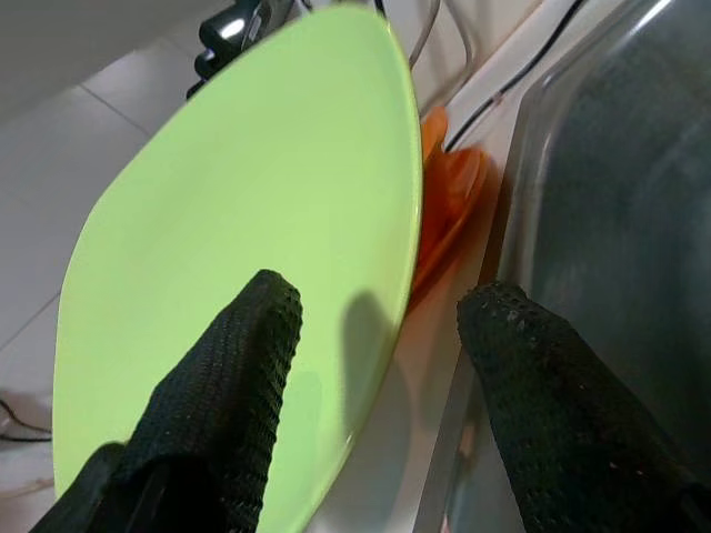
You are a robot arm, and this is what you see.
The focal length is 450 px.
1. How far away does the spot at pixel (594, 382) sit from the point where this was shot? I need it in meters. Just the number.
0.067
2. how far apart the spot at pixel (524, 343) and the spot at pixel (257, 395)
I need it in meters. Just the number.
0.045
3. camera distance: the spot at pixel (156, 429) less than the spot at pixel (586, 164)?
Yes.
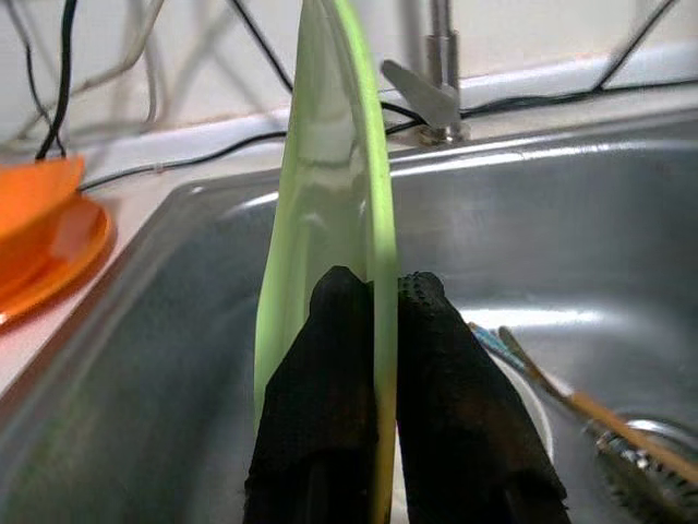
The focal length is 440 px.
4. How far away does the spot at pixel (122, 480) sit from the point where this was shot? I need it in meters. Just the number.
0.251
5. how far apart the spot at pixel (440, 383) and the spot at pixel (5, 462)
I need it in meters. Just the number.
0.226
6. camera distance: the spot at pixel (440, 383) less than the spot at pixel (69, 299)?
Yes.
